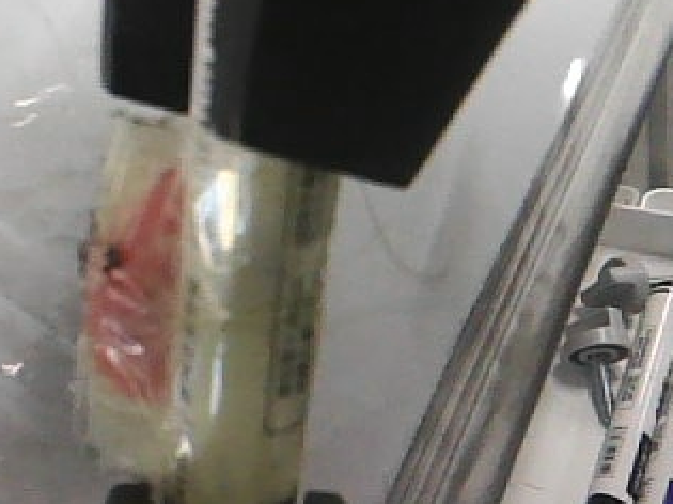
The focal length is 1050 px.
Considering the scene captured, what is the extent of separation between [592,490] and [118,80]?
0.326m

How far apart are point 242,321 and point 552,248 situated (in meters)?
0.175

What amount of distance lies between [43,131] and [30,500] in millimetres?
69

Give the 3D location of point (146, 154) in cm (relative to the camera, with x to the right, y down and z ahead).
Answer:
(-2.0, -1.0, 11.0)

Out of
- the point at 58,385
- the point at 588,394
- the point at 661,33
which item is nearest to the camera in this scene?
the point at 58,385

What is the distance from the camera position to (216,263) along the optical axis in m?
0.092

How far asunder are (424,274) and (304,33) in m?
0.160

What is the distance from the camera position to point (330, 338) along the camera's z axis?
0.212 m

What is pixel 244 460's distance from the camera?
0.096m

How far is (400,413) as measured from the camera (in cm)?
21.4

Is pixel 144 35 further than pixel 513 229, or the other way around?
pixel 513 229

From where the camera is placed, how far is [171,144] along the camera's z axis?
10.8 cm

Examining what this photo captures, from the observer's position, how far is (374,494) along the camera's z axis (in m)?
0.201

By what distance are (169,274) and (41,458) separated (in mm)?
72

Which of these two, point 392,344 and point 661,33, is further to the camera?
point 661,33

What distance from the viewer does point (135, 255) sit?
11.2 centimetres

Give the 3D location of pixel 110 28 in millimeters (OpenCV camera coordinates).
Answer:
(-23, -22, 104)

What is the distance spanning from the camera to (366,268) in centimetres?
22.5

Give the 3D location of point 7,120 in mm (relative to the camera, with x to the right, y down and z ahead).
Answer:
(-60, -24, 190)

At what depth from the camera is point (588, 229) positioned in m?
0.265

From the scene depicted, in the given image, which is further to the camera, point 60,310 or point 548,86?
point 548,86

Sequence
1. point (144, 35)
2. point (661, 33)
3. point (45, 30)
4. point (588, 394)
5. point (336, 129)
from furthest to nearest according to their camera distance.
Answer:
point (588, 394) → point (661, 33) → point (45, 30) → point (144, 35) → point (336, 129)

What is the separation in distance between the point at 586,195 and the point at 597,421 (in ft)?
0.595
